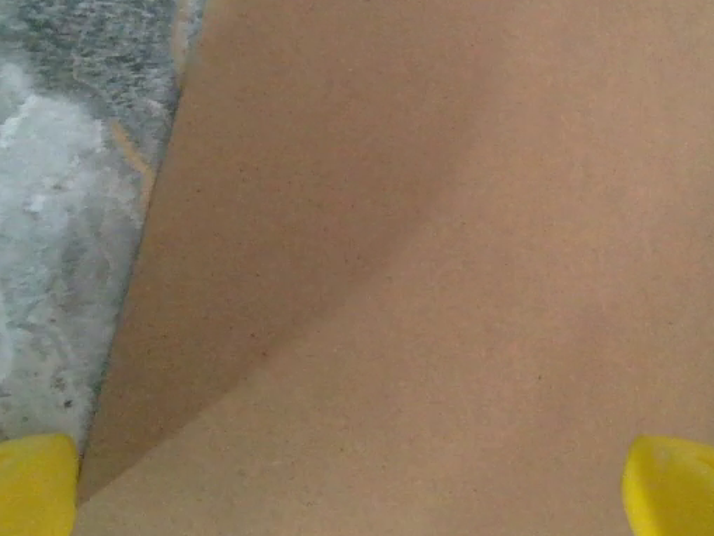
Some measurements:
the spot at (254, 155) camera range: 110 mm
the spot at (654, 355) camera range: 171 mm
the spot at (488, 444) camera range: 139 mm
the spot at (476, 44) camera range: 137 mm
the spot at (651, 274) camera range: 171 mm
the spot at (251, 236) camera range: 110 mm
